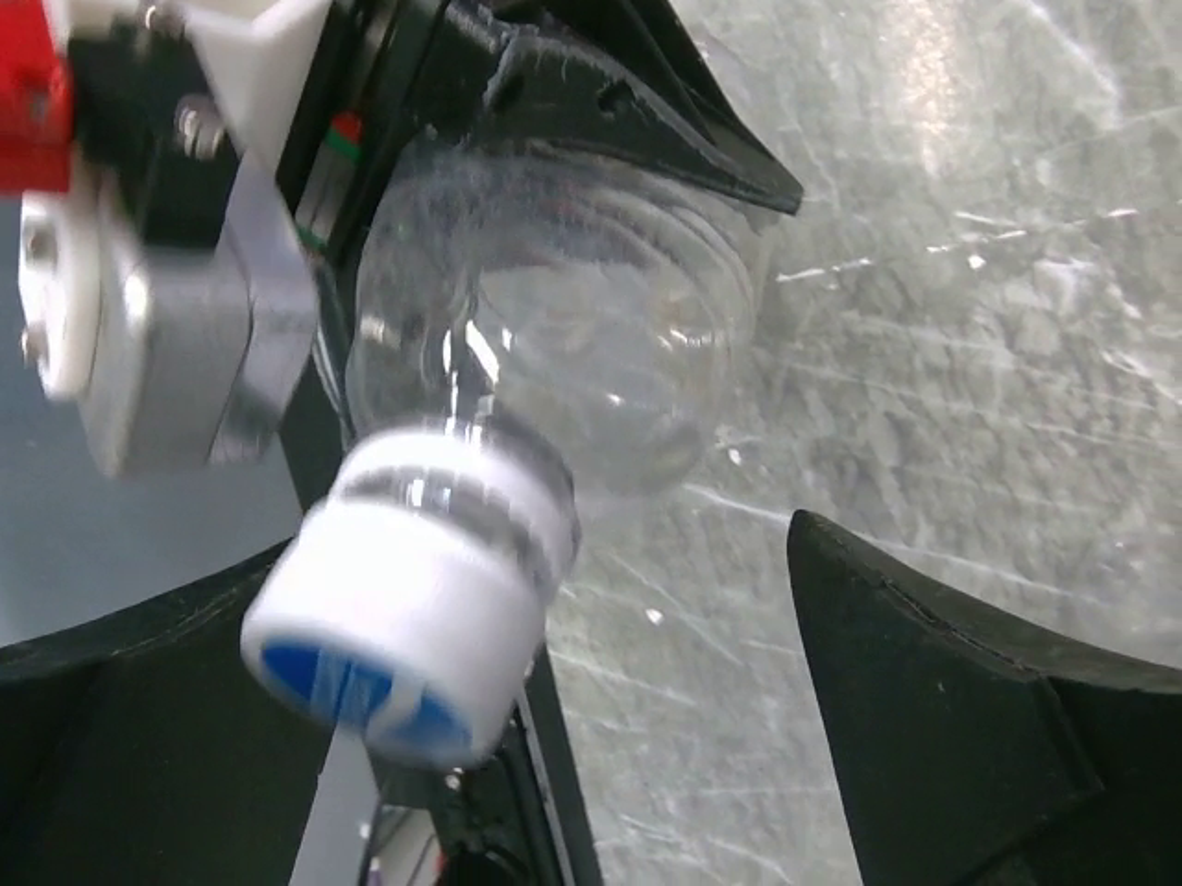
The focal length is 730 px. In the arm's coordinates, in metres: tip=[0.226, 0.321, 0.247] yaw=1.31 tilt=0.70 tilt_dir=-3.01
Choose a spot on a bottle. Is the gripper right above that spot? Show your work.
Bottle: pixel (409, 608)
Going straight down, the gripper lands at: (745, 371)
Error right in the image ≈ 0.012 m (measured in the arm's xy plane; from this camera angle, the point appears left of the landing spot)
Error up in the image ≈ 0.021 m (measured in the arm's xy plane; from this camera angle, the point appears below the landing spot)
Image right, in the arm's axes = (cos(yaw), sin(yaw)) = (cos(1.31), sin(1.31)) = (0.258, 0.966)
Image up, in the arm's axes = (-sin(yaw), cos(yaw)) = (-0.966, 0.258)
Move = error right · image right + error up · image up = 0.012 · (0.258, 0.966) + 0.021 · (-0.966, 0.258) = (-0.017, 0.017) m
New position = tip + move = (0.226, 0.321) + (-0.017, 0.017) = (0.209, 0.338) m
Distance to move = √((-0.017)² + 0.017²) = 0.024 m
Lined up (within 0.02 m)? 0.024 ≥ 0.02, so no
